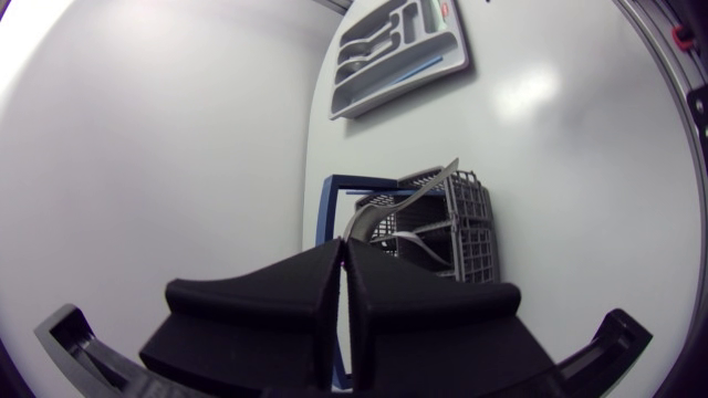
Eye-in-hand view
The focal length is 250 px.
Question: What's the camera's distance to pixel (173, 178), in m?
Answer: 0.565 m

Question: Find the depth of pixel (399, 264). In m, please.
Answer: 0.069 m

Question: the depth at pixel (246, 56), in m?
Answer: 0.770 m

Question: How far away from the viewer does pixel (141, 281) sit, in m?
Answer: 0.447 m

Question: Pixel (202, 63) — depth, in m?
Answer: 0.672 m

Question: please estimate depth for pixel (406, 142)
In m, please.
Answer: 0.448 m

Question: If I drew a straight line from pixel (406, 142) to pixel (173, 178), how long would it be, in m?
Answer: 0.591 m

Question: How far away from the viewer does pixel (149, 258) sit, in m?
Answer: 0.480 m

